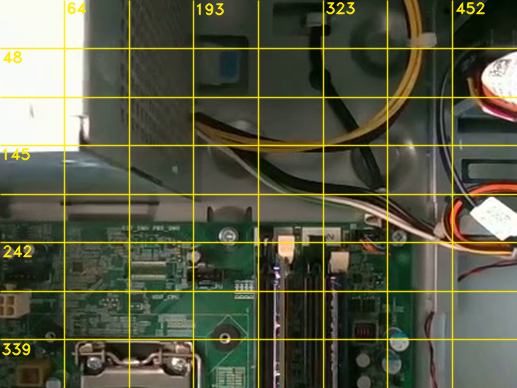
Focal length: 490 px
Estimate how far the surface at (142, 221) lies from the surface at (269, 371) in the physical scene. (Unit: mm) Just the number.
83

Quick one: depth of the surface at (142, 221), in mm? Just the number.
210

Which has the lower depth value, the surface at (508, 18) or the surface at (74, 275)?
surface at (508, 18)

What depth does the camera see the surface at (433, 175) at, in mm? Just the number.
219

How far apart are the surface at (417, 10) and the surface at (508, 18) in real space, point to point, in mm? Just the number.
34

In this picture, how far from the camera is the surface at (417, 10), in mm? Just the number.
162

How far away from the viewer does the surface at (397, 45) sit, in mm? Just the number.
225

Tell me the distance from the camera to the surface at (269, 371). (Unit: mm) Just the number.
199

